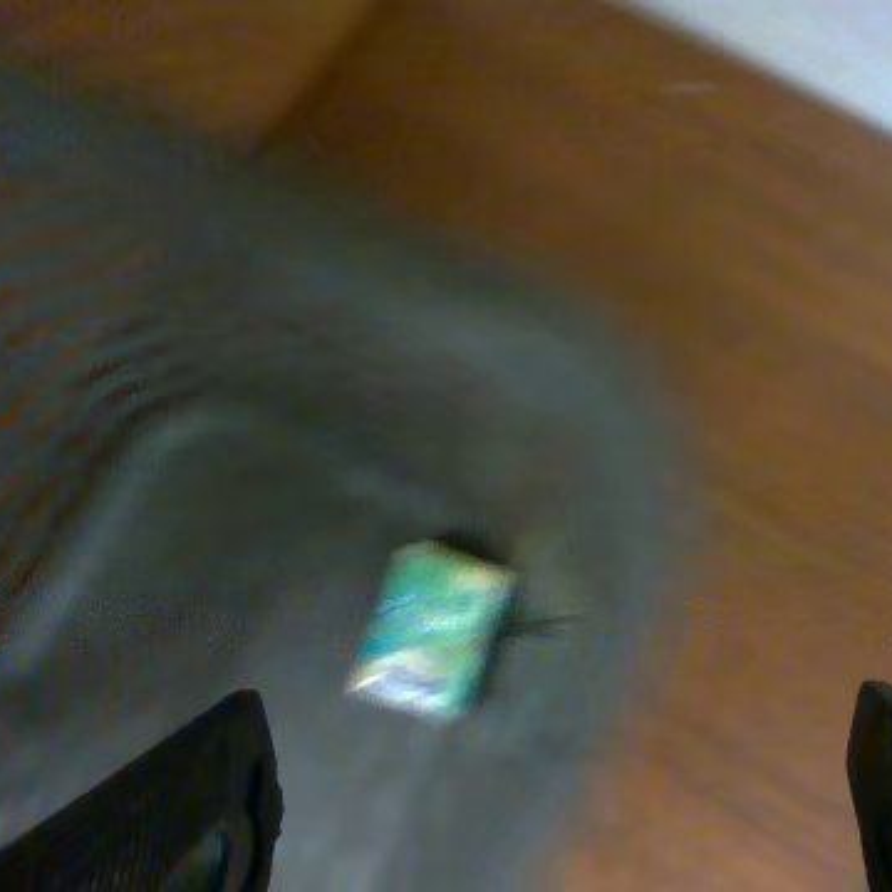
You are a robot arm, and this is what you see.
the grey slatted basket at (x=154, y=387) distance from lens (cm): 44
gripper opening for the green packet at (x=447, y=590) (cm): 6
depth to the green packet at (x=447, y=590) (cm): 40
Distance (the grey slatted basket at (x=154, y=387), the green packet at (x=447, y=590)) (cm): 20
